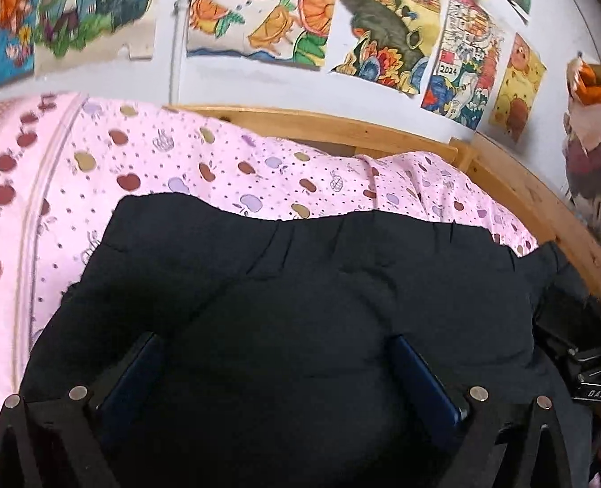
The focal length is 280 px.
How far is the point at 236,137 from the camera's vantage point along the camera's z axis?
0.897 ft

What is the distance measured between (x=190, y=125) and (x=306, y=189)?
0.135 meters

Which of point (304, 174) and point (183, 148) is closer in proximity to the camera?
point (183, 148)

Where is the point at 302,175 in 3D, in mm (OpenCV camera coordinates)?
(3, -73, 288)

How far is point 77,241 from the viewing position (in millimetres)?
124

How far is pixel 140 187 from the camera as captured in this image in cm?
17.1

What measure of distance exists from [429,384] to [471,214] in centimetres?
35.2

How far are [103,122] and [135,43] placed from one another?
11.86 inches

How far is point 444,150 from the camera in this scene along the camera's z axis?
598 mm

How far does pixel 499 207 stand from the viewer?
1.265 feet

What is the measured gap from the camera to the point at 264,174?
0.260 metres

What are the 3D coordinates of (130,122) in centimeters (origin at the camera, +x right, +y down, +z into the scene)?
(-14.7, -11.0, 19.2)

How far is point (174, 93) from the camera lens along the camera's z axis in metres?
0.405

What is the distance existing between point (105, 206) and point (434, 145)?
26.03 inches

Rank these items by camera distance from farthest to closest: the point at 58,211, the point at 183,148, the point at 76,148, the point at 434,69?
the point at 434,69
the point at 183,148
the point at 76,148
the point at 58,211

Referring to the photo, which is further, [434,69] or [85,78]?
[434,69]

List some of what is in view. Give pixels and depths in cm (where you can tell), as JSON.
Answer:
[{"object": "pink apple-print bedspread", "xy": [193, 170], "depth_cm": 21.2}, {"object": "dark garment", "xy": [327, 304]}]

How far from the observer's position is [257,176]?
0.827ft
